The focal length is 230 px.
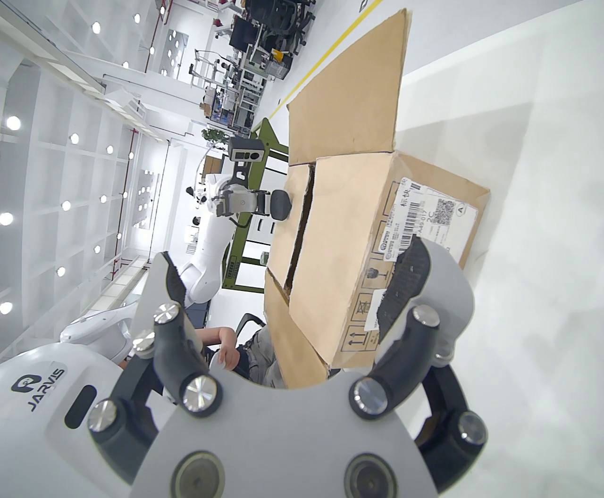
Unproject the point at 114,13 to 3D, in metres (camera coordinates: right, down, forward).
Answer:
(-3.772, -4.880, 4.164)

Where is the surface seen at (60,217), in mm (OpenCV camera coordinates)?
(-4997, -540, 4550)

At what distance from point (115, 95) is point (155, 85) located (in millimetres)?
883

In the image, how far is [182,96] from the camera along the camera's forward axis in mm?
5101

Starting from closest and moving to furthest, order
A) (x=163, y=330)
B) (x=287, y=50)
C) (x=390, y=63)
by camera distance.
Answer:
(x=163, y=330) → (x=390, y=63) → (x=287, y=50)

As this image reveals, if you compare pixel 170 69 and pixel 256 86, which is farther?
pixel 170 69

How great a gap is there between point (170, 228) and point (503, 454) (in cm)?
718.8

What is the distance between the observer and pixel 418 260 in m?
0.088

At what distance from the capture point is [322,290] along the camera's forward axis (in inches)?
10.83

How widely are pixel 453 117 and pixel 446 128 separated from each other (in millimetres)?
17

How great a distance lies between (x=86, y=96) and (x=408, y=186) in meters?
6.826

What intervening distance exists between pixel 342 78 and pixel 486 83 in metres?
0.200

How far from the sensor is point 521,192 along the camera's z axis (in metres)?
0.223

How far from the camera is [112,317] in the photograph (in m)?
0.512

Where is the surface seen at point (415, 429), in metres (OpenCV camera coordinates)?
(0.174, 0.264, 0.293)

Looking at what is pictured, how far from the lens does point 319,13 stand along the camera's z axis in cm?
279.0

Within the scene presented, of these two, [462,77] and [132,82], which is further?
[132,82]

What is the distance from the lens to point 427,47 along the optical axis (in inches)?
44.55

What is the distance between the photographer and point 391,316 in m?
0.084

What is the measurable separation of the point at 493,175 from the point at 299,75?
367.7cm

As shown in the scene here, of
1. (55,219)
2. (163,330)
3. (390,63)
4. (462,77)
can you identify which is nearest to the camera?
(163,330)

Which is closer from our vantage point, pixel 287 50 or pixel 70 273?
pixel 287 50

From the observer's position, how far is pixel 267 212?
17.39 inches
